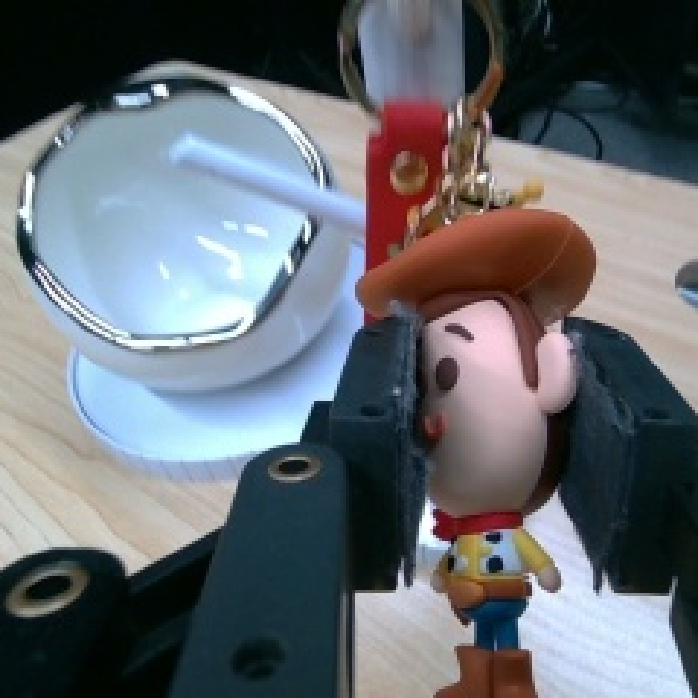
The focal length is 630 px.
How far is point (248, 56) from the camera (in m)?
1.36
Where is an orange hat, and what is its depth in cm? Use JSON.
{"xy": [516, 251], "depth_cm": 9.8}
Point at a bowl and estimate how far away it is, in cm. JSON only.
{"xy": [184, 271], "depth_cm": 31.3}
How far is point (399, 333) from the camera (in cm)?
9.7
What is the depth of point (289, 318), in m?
0.25
